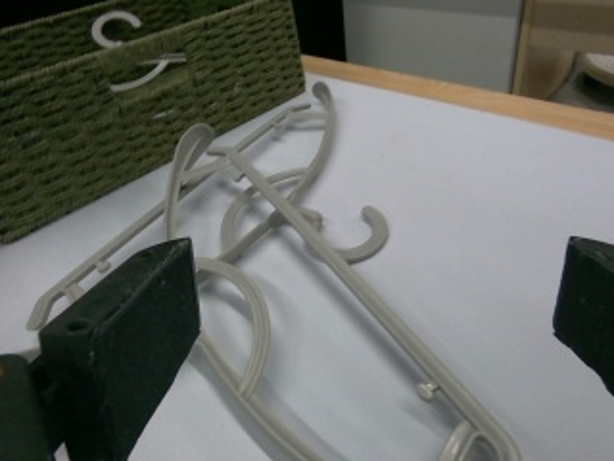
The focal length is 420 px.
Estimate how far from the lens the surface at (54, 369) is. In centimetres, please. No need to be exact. 6
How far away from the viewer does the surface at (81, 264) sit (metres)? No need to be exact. 0.31
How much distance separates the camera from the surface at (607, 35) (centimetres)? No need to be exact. 110
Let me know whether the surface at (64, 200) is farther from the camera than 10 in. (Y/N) Y
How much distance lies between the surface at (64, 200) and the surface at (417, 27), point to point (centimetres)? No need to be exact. 140
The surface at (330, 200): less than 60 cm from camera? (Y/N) Y
